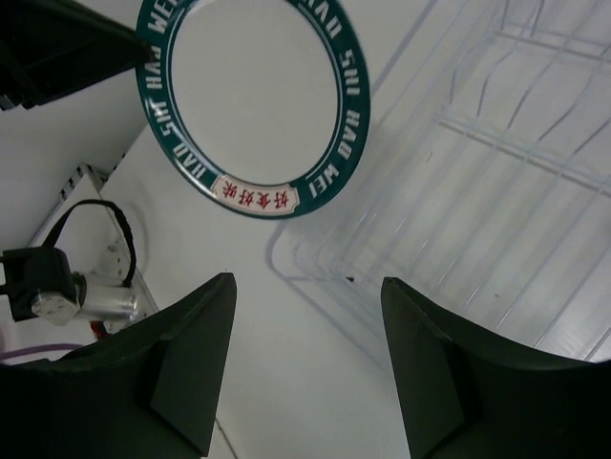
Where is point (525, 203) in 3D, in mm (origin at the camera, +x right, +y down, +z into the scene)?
(194, -28, 339)

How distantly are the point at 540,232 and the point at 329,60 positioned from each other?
241 mm

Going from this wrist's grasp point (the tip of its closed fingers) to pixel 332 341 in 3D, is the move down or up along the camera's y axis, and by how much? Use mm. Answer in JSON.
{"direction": "down", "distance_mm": 92}

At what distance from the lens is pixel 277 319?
436mm

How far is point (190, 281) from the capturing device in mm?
519

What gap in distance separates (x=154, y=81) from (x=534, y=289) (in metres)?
0.347

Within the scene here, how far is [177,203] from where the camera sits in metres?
0.574

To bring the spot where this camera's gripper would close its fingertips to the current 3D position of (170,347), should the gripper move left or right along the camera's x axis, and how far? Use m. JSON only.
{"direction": "left", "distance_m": 0.030}

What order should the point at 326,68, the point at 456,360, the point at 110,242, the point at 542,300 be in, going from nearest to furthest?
the point at 456,360, the point at 326,68, the point at 542,300, the point at 110,242

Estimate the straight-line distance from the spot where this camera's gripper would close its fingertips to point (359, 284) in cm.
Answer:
25.6

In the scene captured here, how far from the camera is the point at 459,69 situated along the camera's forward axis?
1.319 feet

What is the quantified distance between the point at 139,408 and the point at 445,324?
2.84 inches

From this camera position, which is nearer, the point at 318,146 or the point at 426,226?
the point at 318,146

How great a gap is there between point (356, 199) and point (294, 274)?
0.370 ft

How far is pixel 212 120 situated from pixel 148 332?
0.220 meters

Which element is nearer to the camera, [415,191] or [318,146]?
[318,146]

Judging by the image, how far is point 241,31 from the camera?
0.240m

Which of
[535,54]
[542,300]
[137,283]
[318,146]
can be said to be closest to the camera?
[318,146]

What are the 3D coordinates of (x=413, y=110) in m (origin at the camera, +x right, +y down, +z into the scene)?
(0.113, -0.137, 0.416)

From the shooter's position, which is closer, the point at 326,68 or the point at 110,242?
the point at 326,68

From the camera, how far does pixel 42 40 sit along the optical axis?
24.2 cm

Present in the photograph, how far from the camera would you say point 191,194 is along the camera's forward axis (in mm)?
563

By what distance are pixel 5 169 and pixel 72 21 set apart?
614mm

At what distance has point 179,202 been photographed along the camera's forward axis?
572 mm

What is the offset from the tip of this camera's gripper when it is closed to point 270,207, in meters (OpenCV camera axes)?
(-0.029, -0.041, 0.136)

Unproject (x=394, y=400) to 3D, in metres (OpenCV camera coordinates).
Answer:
(0.077, 0.155, 0.350)

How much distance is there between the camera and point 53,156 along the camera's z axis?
2.380ft
